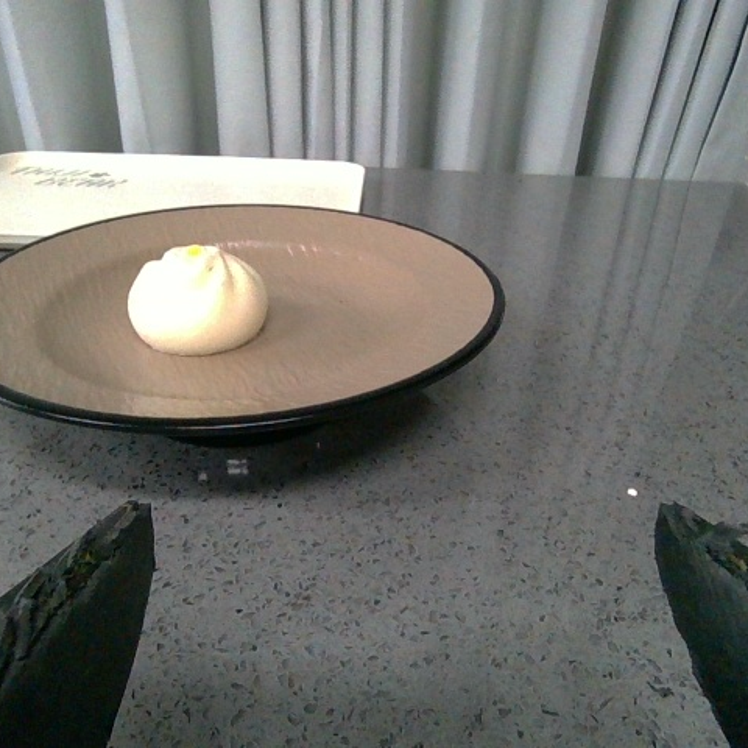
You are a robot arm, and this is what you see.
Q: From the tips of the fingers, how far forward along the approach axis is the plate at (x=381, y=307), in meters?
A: ~0.194 m
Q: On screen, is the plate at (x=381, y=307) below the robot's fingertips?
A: no
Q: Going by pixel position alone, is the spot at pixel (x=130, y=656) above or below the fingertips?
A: below
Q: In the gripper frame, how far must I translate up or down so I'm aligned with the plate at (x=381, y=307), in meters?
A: down by 0.046 m
